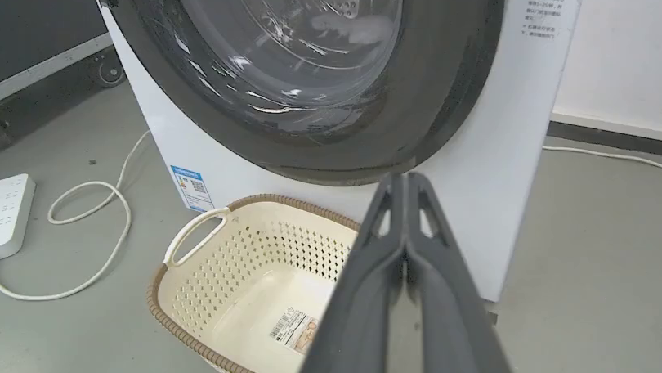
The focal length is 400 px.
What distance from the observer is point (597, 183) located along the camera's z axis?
79.7 centimetres

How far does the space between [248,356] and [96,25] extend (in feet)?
3.561

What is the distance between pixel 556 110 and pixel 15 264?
117.4 centimetres

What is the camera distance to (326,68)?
50.2cm

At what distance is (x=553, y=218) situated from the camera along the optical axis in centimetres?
74.4

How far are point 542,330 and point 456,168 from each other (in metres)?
0.322

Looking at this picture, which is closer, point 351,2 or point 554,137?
point 351,2

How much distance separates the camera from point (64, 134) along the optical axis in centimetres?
118.8

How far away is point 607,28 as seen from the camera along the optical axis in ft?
2.383

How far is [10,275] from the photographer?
2.666ft

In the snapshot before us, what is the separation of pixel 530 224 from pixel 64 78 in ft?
5.099

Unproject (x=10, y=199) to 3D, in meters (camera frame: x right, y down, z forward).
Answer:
(-0.672, 0.026, 0.936)

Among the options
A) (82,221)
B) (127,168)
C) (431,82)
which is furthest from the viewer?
(127,168)

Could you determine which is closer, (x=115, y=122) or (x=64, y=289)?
(x=64, y=289)

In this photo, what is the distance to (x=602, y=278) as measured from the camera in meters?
0.632

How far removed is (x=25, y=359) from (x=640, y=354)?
923mm

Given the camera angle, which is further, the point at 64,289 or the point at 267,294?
the point at 64,289

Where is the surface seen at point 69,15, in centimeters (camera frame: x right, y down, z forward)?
(-70.3, -46.4, 114.9)

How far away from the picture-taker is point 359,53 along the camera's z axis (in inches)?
18.20

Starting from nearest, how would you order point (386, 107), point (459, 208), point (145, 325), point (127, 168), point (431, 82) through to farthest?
point (431, 82), point (386, 107), point (459, 208), point (145, 325), point (127, 168)

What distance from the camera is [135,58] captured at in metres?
0.620

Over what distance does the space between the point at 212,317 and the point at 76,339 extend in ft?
0.717

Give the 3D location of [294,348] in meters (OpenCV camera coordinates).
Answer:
(-0.051, 0.238, 0.617)
